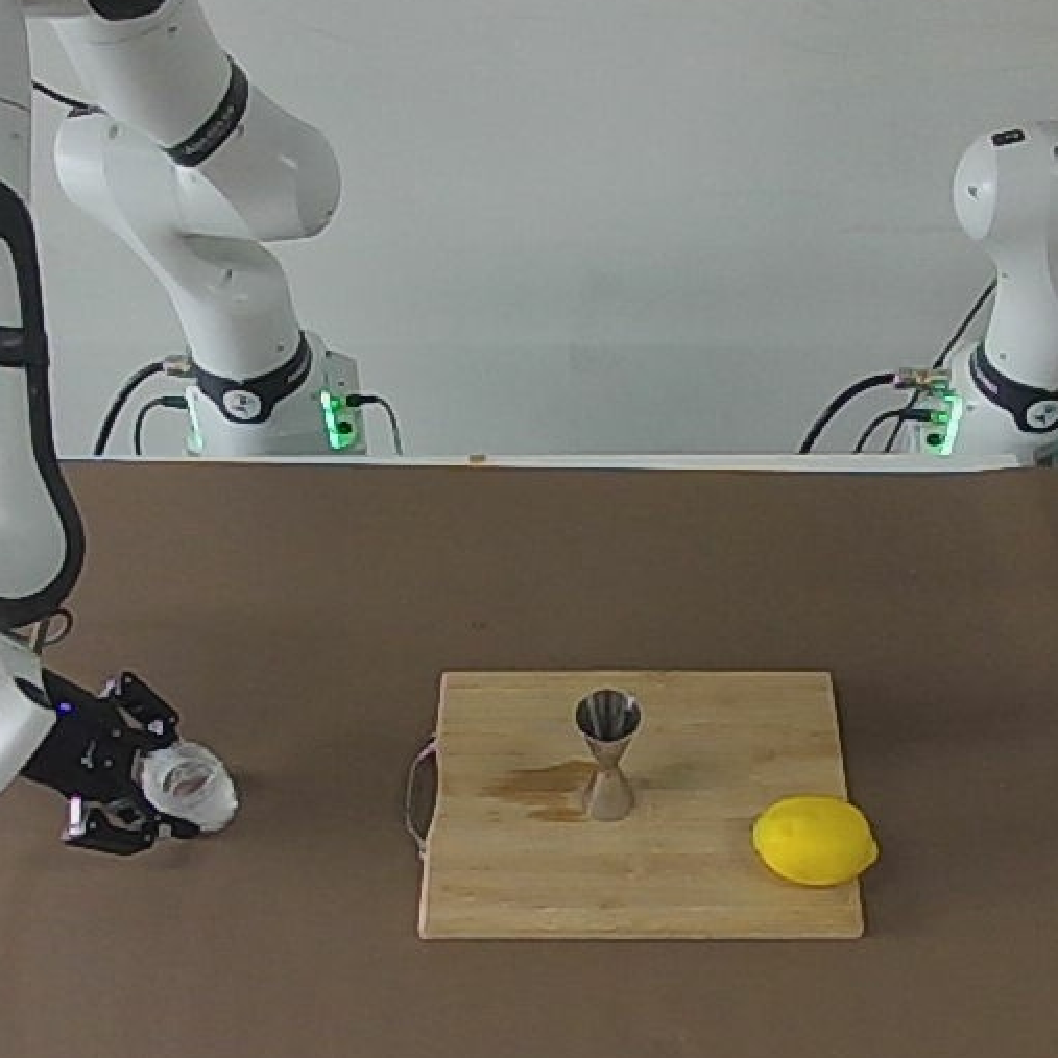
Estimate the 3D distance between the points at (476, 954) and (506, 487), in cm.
49.3
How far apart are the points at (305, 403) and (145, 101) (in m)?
0.369
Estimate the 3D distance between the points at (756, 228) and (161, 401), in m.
0.839
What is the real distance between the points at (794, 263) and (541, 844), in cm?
113.2
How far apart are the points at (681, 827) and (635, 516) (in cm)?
35.1
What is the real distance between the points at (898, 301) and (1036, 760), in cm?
101.7
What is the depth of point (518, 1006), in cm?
92.3
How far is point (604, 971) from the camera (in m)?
0.941
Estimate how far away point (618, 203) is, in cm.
171.8
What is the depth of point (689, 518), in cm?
121.4
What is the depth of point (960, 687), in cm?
110.0
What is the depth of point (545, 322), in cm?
186.3
